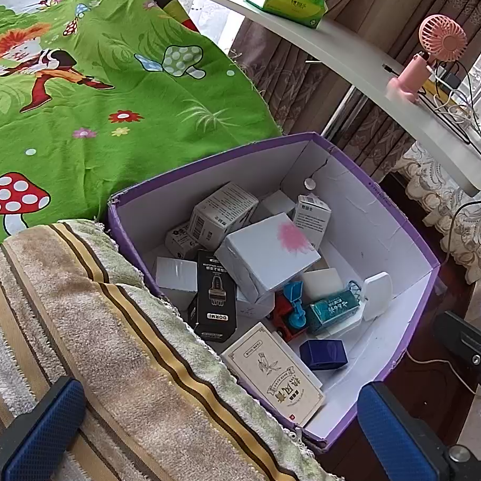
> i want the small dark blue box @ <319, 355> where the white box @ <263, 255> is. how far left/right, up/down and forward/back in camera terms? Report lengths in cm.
6.5 centimetres left, 10.3 centimetres up and 2.7 centimetres back
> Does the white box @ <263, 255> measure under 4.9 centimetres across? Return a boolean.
false
